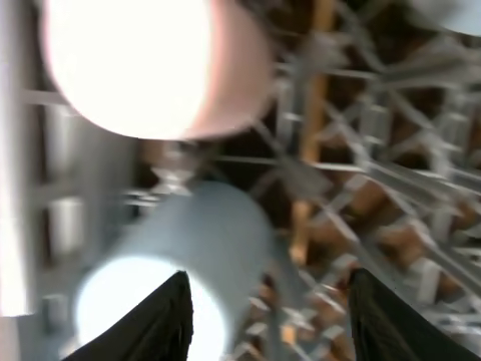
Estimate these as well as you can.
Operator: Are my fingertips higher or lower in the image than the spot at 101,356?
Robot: higher
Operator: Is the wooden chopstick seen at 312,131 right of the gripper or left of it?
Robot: right
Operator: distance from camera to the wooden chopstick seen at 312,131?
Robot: 19.3 centimetres
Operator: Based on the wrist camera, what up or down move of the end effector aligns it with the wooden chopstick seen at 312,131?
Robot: up by 1.6 centimetres
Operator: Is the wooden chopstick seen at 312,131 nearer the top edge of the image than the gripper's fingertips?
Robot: yes
